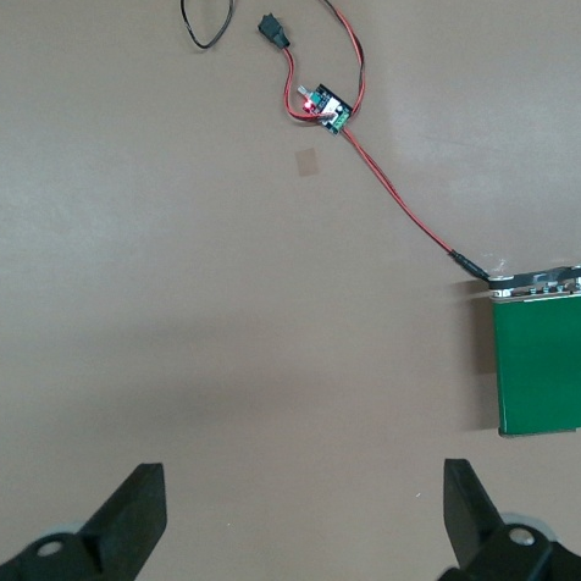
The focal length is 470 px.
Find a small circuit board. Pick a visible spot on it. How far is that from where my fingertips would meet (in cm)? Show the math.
Where the fingertips would meet: at (307, 472), depth ~ 16.4 cm
Small circuit board: at (321, 99), depth ~ 53.4 cm
Forward = object depth - fingertip depth = 53.4 - 16.4 = 37.0 cm
Right of the fingertips ~ -0.7 cm
Down from the fingertips ~ -28.2 cm
Total distance = sqrt(forward**2 + right**2 + down**2) = sqrt(37.0**2 + (-0.7)**2 + (-28.2)**2) = 46.5 cm
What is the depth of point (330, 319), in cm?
57.6
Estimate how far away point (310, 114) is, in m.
0.538
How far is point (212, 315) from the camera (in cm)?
57.8
